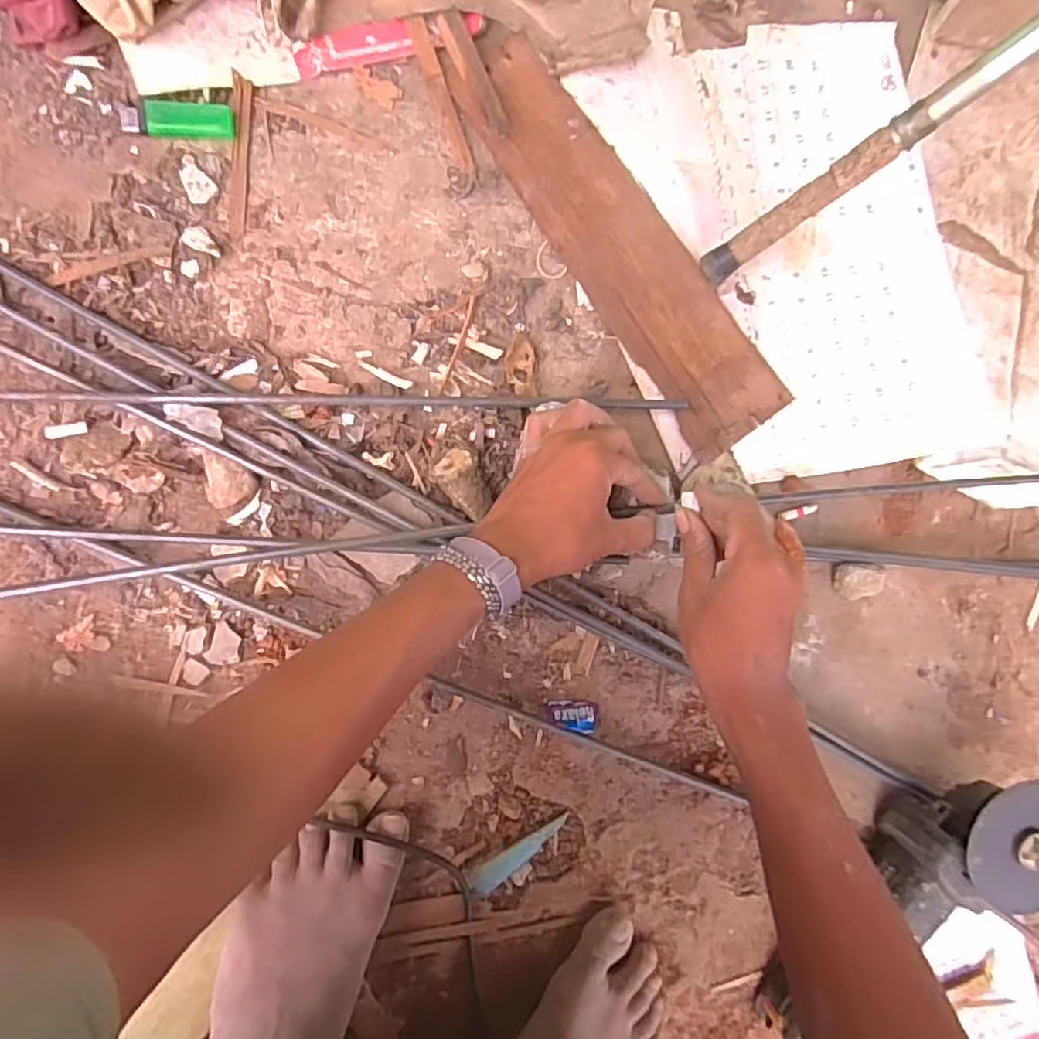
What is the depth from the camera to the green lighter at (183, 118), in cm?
47.2
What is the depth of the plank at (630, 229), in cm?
53.2
